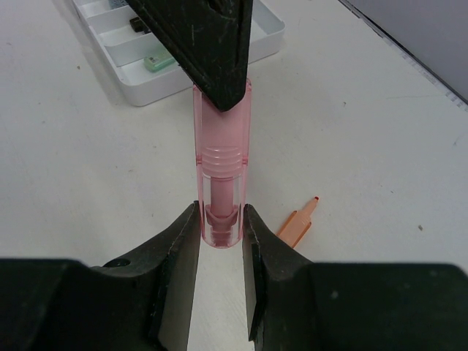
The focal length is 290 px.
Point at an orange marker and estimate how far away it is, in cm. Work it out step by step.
Position in the image: (291, 232)
Edge pixels: (292, 213), (310, 226)
Size in pixels = √((310 − 292)² + (226 − 213)²) = 22 px
Real size ≈ 2.5 cm
Distance from the camera = focal length × real size ÷ size in pixels = 290 × 2.5 ÷ 22 = 33.0 cm
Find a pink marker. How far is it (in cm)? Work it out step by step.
Position in the image: (221, 131)
Edge pixels: (196, 164), (247, 164)
Size in pixels = 247 − 196 = 51 px
Real size ≈ 2.4 cm
Distance from the camera = focal length × real size ÷ size in pixels = 290 × 2.4 ÷ 51 = 13.6 cm
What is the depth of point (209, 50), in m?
0.11
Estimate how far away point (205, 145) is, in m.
0.13
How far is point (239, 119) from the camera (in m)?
0.13
